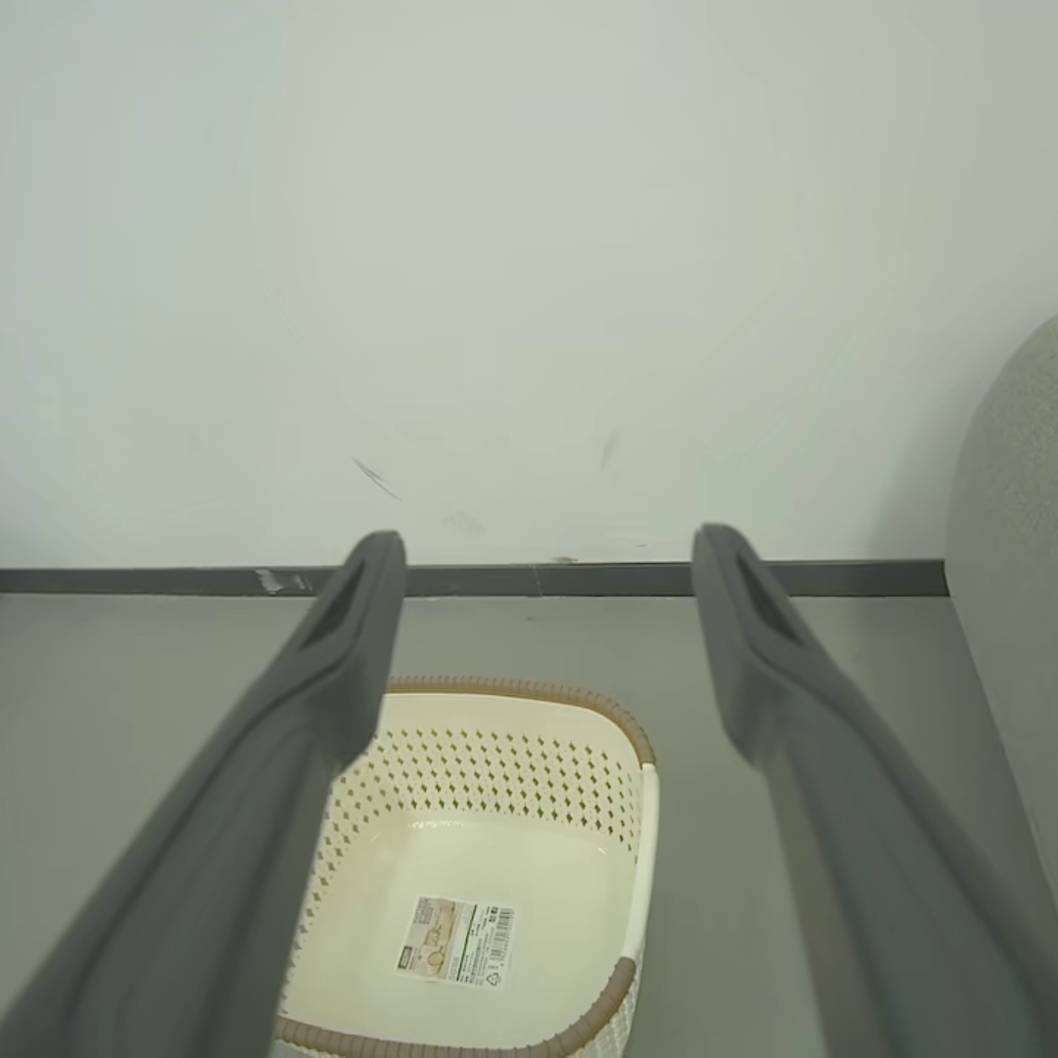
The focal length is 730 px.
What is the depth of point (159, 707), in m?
0.794
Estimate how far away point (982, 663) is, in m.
0.482
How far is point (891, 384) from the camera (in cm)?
56.8
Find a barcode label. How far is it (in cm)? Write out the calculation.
Position in the image: (460, 930)
Edges: (407, 932), (511, 950)
Apparent size = sqrt((511 - 407)**2 + (950 - 932)**2) = 106 px
True size ~ 8.0 cm
Distance from the camera = focal length * true size / apparent size = 730 * 8.0 / 106 = 55.1 cm
